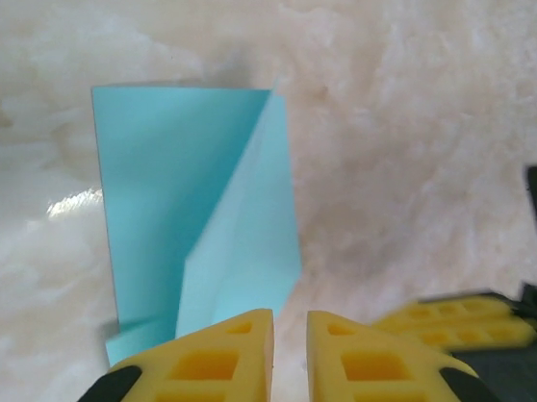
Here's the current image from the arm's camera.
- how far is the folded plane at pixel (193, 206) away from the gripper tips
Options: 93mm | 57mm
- 93mm
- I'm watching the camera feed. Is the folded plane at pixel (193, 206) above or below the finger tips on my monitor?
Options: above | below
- above
